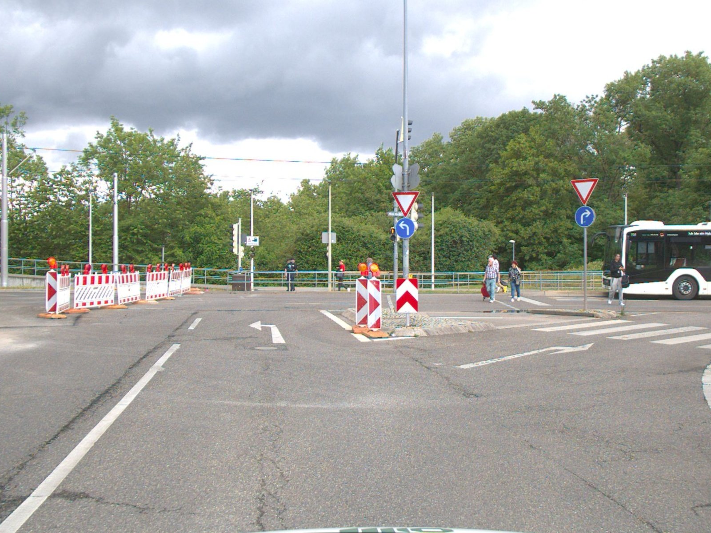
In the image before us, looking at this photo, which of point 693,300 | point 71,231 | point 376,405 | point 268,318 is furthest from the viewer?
point 71,231

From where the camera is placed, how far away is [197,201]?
50802 mm

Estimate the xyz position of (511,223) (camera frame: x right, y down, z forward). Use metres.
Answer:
(16.93, -4.48, 78.00)

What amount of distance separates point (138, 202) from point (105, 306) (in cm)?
2756

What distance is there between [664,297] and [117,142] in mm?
39178

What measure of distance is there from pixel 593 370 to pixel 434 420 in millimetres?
4736

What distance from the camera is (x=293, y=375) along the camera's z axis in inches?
398

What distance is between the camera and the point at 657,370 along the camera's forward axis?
11.1 meters

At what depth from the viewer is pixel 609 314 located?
20.5m

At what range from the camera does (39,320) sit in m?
18.4

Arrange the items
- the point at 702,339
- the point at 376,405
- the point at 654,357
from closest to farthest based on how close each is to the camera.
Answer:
1. the point at 376,405
2. the point at 654,357
3. the point at 702,339

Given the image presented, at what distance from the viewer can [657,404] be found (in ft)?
27.4

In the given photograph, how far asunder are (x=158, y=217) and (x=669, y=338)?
128 ft

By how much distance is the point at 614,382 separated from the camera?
9.92m

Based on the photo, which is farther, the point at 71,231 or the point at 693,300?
the point at 71,231

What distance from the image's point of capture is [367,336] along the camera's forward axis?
15.9 metres

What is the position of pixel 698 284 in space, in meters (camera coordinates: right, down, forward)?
(13.78, 0.69, 28.78)

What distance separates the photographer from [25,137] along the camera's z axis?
5142 cm

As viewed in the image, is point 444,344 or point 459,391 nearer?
point 459,391

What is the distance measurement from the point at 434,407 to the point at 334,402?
44.3 inches

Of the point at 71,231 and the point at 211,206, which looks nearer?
the point at 71,231

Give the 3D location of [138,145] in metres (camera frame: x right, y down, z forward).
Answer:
(-15.71, -8.35, 52.02)

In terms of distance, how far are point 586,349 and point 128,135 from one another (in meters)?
45.5
